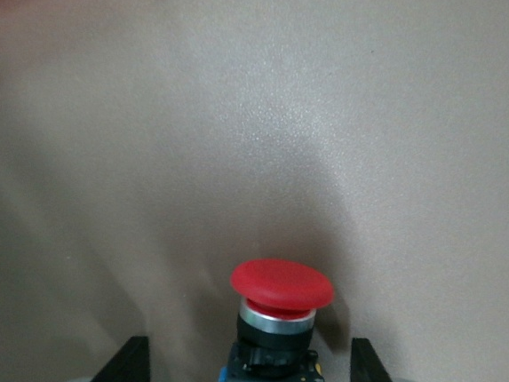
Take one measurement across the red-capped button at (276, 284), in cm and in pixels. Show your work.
Physical size ≈ 3.7 cm
Edge pixels: (234, 270), (330, 302)
Apparent size = √((330 − 234)² + (302 − 270)²) = 101 px
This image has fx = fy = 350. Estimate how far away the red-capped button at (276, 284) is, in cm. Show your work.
Depth = focal length × physical size / apparent size = 350 × 3.7 / 101 = 12.8 cm
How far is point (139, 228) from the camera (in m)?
0.145
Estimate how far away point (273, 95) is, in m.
0.140
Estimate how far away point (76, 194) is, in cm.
14.3
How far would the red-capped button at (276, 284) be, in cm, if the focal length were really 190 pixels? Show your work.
Depth = focal length × physical size / apparent size = 190 × 3.7 / 101 = 7.0 cm
